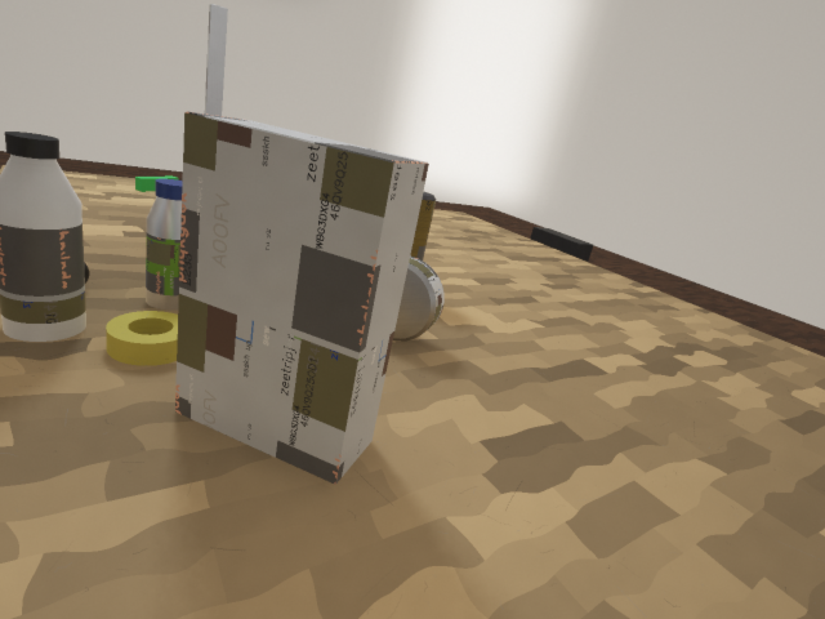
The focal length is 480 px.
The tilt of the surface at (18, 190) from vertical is 25°.
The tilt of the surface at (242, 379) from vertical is 0°.
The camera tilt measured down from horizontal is 20°.
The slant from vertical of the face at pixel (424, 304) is 1°.
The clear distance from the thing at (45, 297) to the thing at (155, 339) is 2.7 cm.
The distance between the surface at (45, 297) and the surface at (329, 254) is 25.5 cm.
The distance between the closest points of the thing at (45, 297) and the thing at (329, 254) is 13.3 cm.
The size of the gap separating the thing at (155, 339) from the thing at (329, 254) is 5.0 cm.
